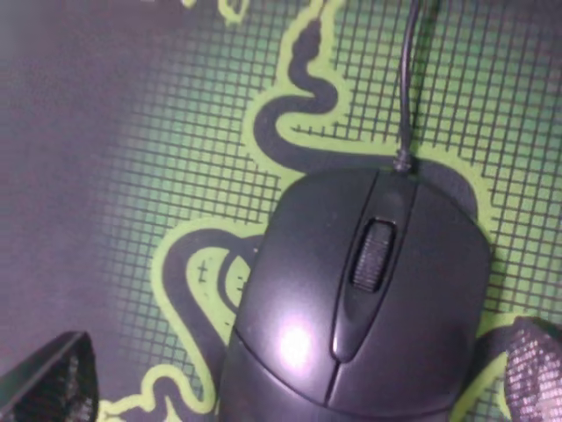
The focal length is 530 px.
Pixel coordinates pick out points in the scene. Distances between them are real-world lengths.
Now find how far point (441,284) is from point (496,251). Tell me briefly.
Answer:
Looks like 3.1 centimetres.
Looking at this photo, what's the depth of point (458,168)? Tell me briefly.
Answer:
The camera is 15.5 centimetres from point (458,168).
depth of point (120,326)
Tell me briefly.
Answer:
17.3 centimetres from the camera.
